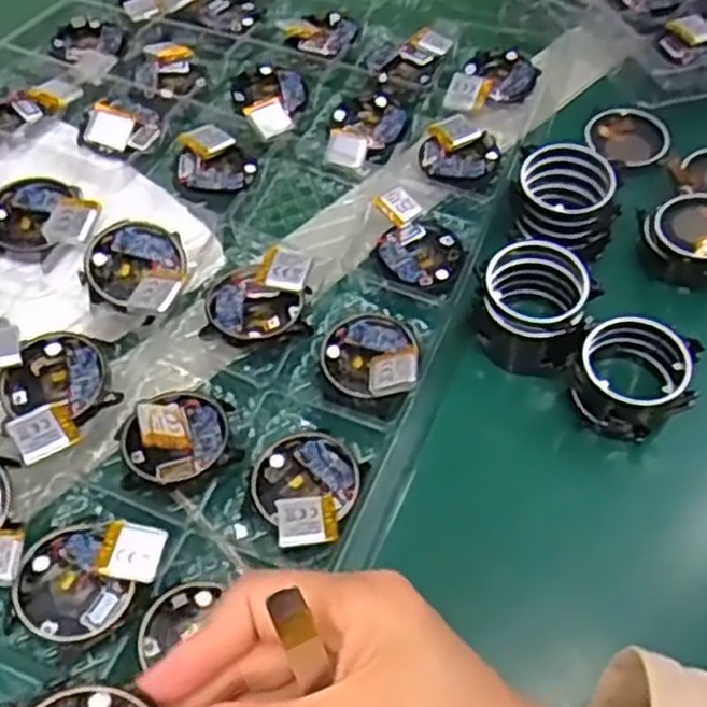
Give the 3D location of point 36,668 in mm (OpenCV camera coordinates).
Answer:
(-117, 116, 318)

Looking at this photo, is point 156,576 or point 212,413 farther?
point 212,413

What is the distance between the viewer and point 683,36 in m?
0.464

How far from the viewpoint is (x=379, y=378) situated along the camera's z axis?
1.223 ft

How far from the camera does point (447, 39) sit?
1.683ft

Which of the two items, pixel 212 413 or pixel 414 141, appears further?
pixel 414 141

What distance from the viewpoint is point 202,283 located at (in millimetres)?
403

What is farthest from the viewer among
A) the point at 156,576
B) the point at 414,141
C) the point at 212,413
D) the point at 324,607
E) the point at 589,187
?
the point at 414,141

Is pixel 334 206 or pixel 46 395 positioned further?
pixel 334 206

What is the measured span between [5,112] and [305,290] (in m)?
0.199

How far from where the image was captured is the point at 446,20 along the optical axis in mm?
523

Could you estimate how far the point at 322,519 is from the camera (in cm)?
33.7

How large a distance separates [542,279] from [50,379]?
0.738ft

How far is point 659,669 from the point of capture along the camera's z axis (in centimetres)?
25.1

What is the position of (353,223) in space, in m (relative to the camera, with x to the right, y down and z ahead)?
(0.000, -0.065, 0.430)

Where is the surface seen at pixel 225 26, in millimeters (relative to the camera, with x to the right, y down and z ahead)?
(-79, -202, 532)

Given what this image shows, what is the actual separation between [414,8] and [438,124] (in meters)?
0.101

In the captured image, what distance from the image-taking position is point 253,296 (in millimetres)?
404

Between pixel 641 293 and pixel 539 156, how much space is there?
89mm

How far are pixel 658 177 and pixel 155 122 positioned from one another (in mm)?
269

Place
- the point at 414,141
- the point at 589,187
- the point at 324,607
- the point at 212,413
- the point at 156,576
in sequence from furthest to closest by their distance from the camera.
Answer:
the point at 414,141
the point at 589,187
the point at 212,413
the point at 156,576
the point at 324,607

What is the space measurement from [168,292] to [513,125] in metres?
0.220

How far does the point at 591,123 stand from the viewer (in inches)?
18.73
